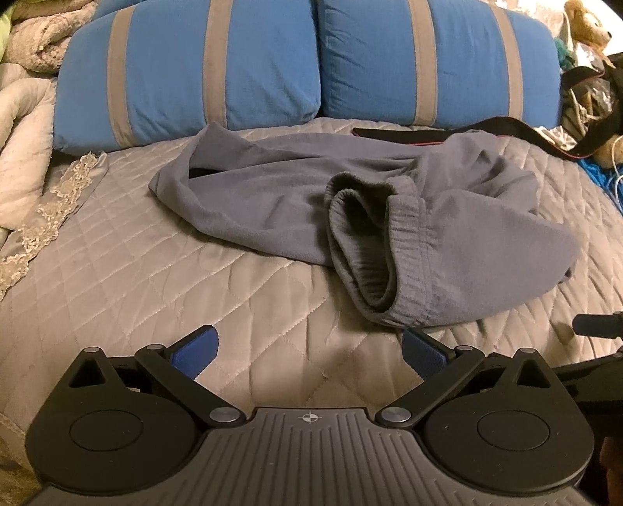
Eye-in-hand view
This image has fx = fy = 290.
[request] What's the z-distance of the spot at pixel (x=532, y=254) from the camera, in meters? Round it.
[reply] Approx. 0.20 m
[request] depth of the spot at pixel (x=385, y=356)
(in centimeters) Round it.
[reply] Approx. 18 cm
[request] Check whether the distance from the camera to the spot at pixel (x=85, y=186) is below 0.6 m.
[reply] Yes
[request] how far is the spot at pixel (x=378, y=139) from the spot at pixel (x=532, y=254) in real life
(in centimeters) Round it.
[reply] Approx. 32 cm
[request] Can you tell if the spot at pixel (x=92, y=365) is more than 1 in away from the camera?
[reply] Yes
